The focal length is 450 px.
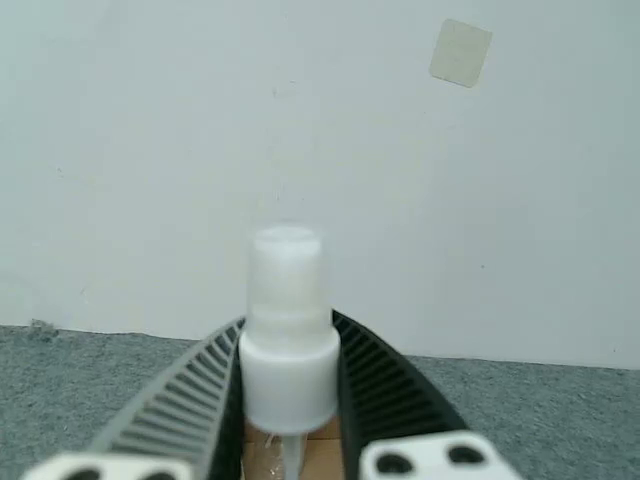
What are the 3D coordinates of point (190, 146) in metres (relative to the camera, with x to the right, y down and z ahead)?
(-0.133, -0.100, 0.468)

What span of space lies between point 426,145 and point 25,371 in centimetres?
43.9

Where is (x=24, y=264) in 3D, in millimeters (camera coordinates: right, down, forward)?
(-326, 24, 502)

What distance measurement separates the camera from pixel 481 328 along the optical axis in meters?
0.565

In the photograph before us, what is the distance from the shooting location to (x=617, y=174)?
19.85 inches

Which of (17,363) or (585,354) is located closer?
(17,363)

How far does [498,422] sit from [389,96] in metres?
0.328

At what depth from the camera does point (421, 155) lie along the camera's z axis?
486 millimetres

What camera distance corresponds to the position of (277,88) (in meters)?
0.452

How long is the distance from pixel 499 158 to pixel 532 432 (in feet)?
0.901

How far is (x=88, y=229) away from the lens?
49.5 centimetres

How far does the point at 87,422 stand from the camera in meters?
0.351

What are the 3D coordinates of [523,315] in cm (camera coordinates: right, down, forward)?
(25.5, 9.1, 56.4)

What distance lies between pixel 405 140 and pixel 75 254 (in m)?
0.383

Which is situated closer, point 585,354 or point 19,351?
point 19,351

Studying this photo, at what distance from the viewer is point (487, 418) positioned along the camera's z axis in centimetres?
41.0

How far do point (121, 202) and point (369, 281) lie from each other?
0.292 metres

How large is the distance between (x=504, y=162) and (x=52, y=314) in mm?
533

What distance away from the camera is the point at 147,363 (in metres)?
0.428

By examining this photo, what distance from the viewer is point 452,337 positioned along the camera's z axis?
1.858 ft
